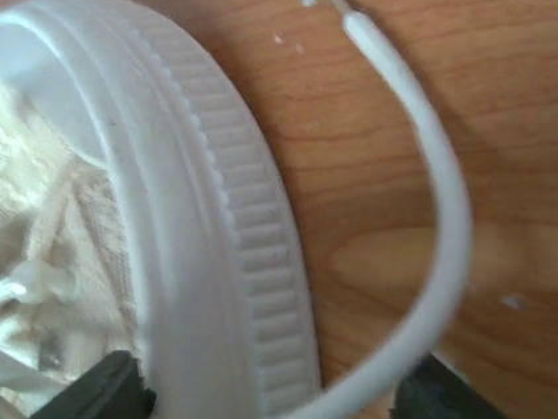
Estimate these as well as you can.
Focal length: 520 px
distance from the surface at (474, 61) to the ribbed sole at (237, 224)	6 cm
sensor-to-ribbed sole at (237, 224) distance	11 cm
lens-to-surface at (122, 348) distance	10 cm
